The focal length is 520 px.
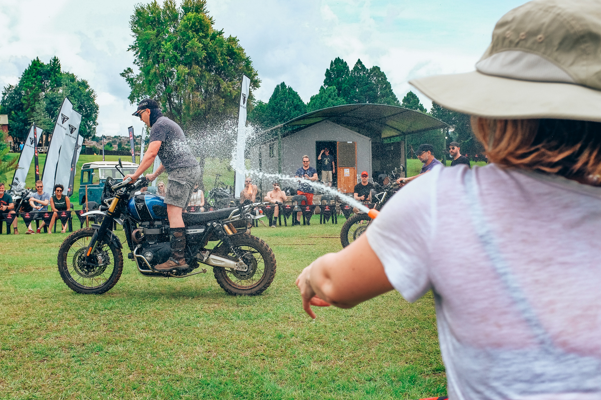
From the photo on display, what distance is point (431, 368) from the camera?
360cm

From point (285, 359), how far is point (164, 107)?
40.4m

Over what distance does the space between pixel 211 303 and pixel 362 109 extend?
1795 centimetres

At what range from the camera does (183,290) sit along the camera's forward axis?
6.29 meters

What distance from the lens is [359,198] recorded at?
1359 cm

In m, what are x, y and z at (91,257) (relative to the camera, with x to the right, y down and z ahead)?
(-2.45, 0.67, 5.99)

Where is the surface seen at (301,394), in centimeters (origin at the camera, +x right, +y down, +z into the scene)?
(1, 118, 314)

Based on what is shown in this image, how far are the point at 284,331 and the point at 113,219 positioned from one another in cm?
257

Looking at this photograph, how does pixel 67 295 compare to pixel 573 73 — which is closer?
pixel 573 73

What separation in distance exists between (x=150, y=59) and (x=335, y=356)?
42.7 meters

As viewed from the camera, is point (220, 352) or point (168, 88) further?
point (168, 88)

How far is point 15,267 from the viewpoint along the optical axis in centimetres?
787

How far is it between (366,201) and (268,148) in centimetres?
1268

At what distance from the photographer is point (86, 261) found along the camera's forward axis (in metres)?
5.98

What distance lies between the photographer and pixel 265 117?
68.9 m

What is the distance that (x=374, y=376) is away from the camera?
11.3 feet

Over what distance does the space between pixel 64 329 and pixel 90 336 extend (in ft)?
1.28

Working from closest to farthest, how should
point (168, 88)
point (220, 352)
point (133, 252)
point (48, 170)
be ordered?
1. point (220, 352)
2. point (133, 252)
3. point (48, 170)
4. point (168, 88)

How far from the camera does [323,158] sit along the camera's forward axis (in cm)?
2546

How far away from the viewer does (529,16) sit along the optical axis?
85 centimetres

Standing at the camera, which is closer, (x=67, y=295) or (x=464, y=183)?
(x=464, y=183)

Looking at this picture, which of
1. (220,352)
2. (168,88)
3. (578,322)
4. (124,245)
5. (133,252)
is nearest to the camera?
(578,322)

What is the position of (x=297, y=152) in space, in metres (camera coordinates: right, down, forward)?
(-0.14, -2.25, 24.49)
